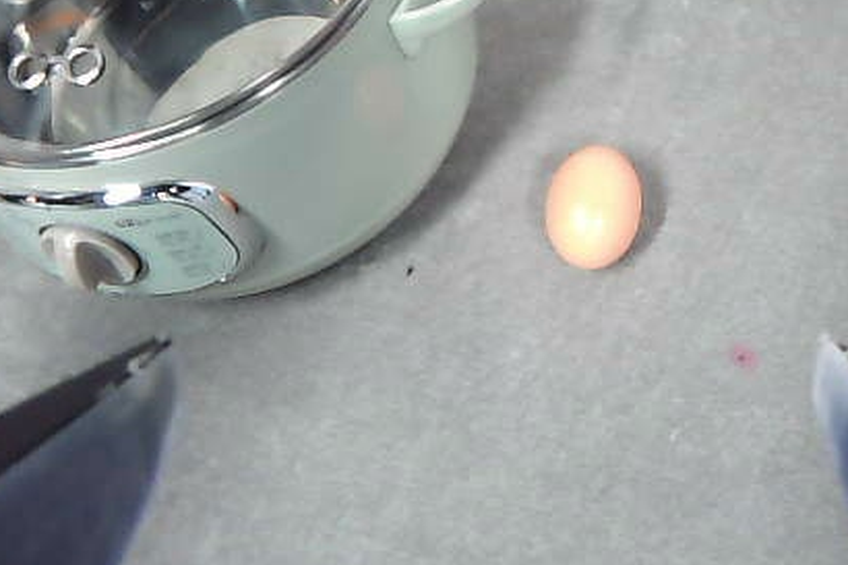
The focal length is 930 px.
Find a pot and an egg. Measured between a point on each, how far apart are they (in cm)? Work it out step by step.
Pot: pixel (187, 77), depth ≈ 50.4 cm
Egg: pixel (592, 207), depth ≈ 40.5 cm
Offset in the image plane ≈ 22.2 cm
Depth offset = 50.4 - 40.5 = 9.9 cm
Distance = √(offset in the image plane² + depth offset²) = √(22.2² + 9.9²) = 24.3 cm
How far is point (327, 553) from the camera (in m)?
0.383
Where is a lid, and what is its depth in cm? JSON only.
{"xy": [77, 32], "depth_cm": 47.4}
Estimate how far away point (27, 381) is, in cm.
45.1
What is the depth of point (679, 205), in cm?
43.7
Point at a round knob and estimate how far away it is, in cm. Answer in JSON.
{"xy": [92, 259], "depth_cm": 37.3}
